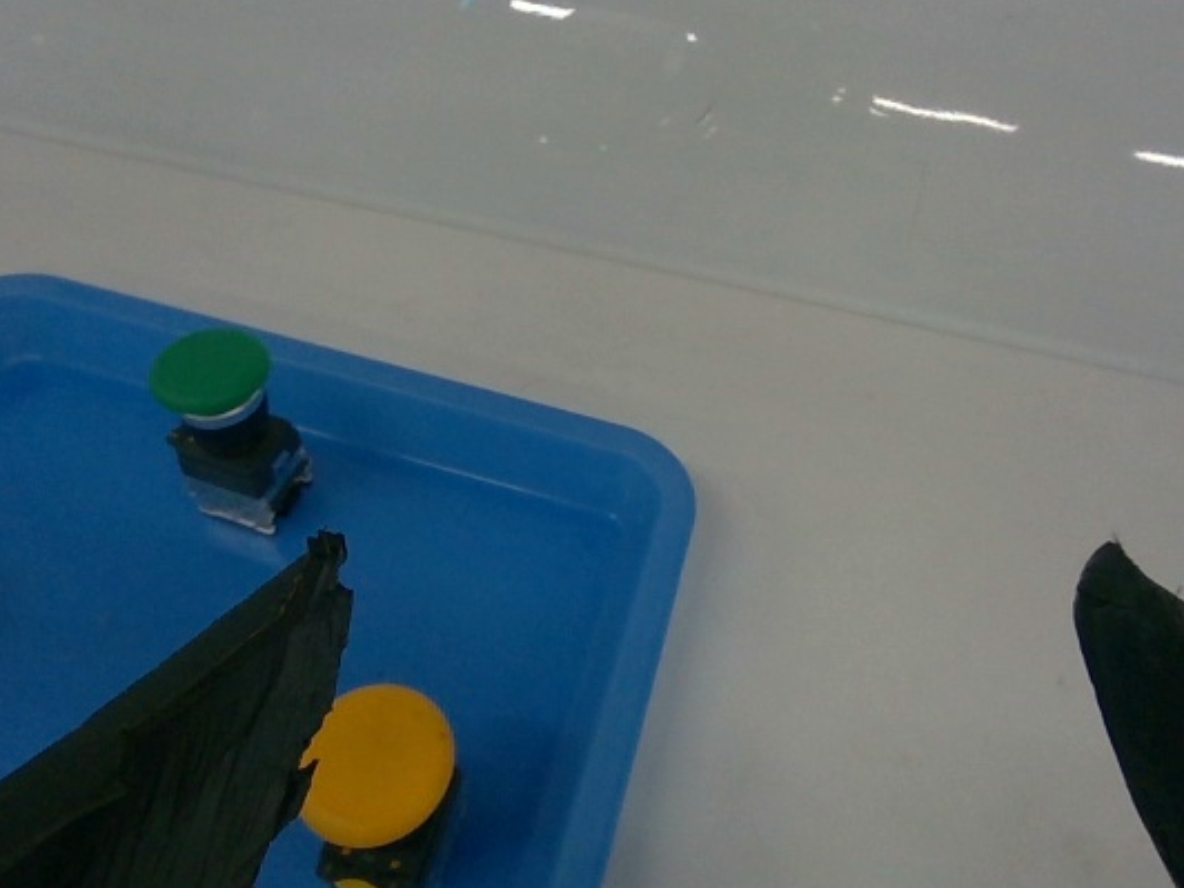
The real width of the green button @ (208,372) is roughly 3.8 centimetres.
